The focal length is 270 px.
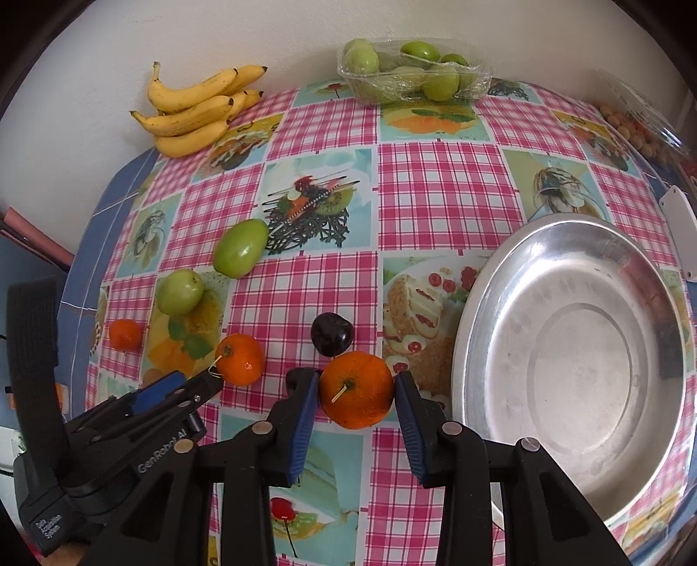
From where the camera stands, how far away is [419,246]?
19.2 centimetres

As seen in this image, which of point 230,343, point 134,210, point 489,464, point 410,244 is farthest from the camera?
point 134,210

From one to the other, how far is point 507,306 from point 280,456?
0.164m

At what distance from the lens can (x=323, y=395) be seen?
0.124 m

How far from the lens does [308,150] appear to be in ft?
0.811

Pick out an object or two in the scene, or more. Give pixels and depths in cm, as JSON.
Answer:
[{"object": "empty steel bowl", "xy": [567, 349], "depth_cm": 14.6}, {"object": "orange mandarin", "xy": [356, 390], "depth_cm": 11.8}]

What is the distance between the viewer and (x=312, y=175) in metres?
0.236

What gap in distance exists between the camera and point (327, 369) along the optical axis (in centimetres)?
12.9

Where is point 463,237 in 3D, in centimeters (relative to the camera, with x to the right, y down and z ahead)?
(8.4, -5.3, 18.7)

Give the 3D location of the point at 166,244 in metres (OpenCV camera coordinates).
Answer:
(-0.226, -0.075, 0.260)

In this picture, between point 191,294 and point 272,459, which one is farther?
point 191,294

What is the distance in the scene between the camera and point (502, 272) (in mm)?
147

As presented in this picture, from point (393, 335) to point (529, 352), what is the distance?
0.320 ft

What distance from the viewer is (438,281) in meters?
0.181

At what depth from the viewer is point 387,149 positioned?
8.97 inches

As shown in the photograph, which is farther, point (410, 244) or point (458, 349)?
point (410, 244)

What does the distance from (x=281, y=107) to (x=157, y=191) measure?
0.755 ft

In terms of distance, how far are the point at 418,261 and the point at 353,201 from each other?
0.079 metres
